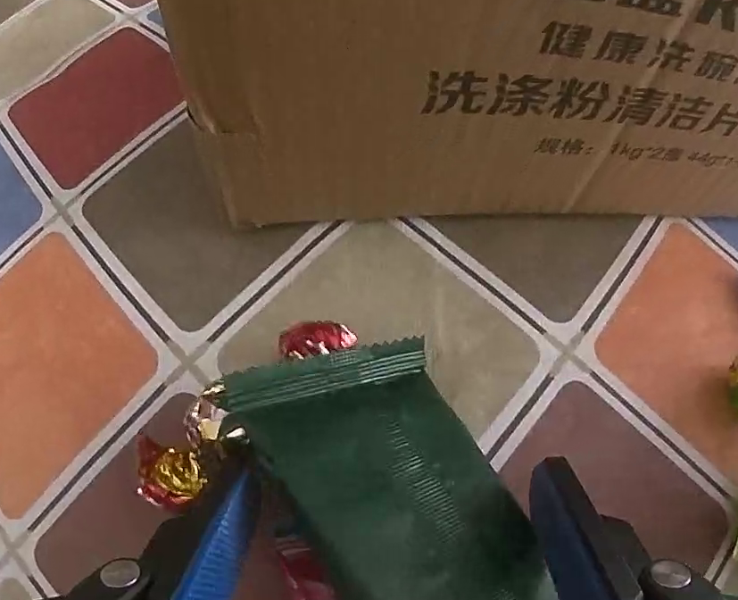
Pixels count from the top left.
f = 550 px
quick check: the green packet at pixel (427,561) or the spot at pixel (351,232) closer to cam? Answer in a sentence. Measured from the camera, the closer of the green packet at pixel (427,561) and the spot at pixel (351,232) is the green packet at pixel (427,561).
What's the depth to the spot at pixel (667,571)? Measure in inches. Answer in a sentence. The estimated depth of the spot at pixel (667,571) from the camera is 2.7 inches.
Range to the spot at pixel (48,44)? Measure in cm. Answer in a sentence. The depth of the spot at pixel (48,44) is 20.6 centimetres.
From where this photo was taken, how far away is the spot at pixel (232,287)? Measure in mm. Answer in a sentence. The z-distance from the camera to the spot at pixel (232,287) is 152 millimetres.
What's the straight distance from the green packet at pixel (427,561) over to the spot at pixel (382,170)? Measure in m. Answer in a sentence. The green packet at pixel (427,561) and the spot at pixel (382,170) are 0.091 metres apart.
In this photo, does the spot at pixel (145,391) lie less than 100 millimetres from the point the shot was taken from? No
